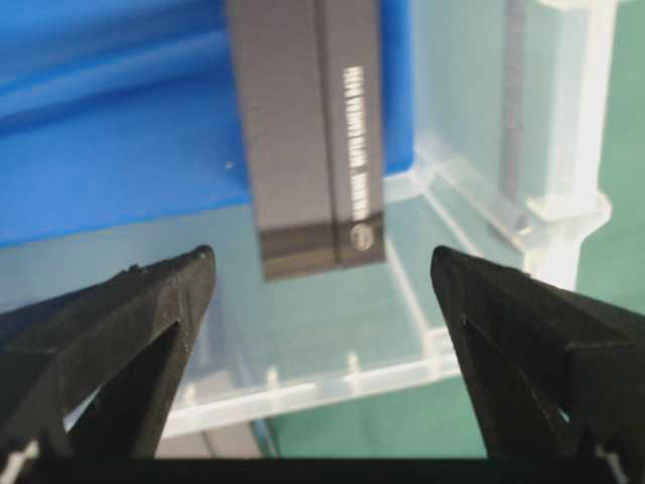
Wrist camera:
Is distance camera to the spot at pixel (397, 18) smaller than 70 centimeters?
Yes
